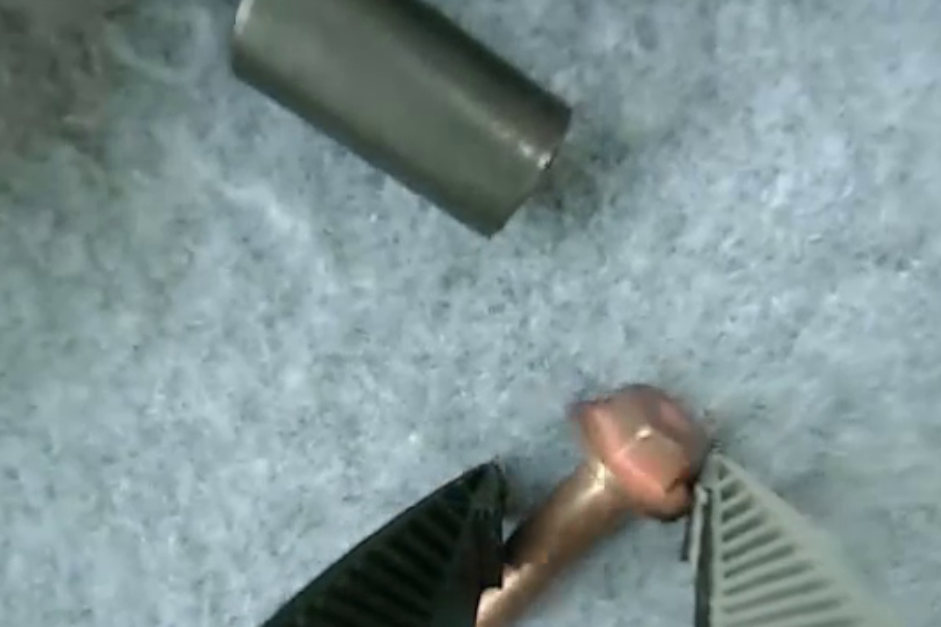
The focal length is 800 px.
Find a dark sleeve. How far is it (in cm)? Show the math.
Pixel: (396, 84)
Edges: (351, 147), (439, 12)
Apparent span = sqrt((439 - 351)^2 + (147 - 12)^2) = 161 px
Real span ≈ 1.7 cm
Distance = focal length * real span / apparent span = 800 * 1.7 / 161 = 8.4 cm
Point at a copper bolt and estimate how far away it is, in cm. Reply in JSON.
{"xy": [594, 489], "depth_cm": 11.4}
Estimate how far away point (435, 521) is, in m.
0.109
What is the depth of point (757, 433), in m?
0.118
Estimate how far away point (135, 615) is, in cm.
13.0
